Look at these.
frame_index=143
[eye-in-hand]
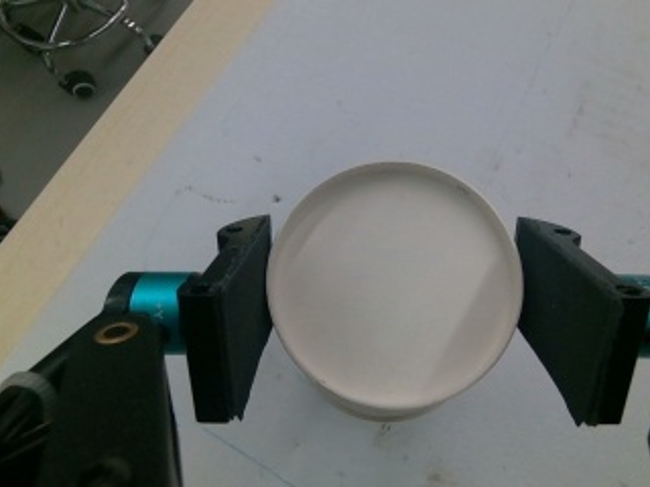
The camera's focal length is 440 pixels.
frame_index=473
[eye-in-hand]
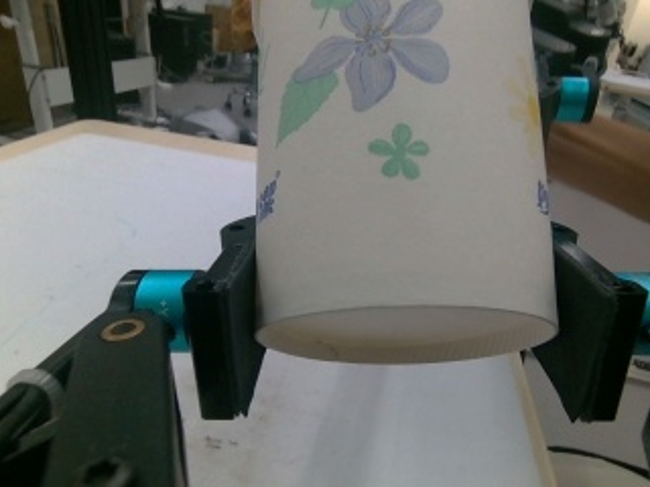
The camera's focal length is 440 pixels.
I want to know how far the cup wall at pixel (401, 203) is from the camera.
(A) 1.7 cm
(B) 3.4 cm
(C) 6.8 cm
(C)
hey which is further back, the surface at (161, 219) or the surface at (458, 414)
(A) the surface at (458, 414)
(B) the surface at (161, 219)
(B)
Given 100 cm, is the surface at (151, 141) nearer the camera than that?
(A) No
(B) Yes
(B)
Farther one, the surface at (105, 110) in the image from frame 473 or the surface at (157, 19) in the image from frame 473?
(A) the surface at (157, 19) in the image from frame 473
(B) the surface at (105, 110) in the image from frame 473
(A)
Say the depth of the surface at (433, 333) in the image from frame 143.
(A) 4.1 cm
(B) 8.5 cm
(B)
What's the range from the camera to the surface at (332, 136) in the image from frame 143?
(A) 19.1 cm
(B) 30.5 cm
(B)
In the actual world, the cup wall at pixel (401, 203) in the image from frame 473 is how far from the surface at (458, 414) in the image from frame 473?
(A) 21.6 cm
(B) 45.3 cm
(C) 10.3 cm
(A)
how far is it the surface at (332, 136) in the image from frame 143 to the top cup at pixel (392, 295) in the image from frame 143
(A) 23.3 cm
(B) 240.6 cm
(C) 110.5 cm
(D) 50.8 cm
(A)
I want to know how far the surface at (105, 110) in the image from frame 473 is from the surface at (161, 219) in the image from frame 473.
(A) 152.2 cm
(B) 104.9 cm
(B)
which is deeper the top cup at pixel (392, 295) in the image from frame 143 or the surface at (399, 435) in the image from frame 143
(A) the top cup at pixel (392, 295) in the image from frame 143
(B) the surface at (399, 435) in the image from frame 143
(B)
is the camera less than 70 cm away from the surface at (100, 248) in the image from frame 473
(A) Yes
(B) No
(A)
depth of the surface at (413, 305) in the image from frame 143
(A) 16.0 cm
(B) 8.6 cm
(B)
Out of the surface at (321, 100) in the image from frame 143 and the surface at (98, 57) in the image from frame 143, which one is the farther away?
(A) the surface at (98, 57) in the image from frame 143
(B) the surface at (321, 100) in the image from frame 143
(A)
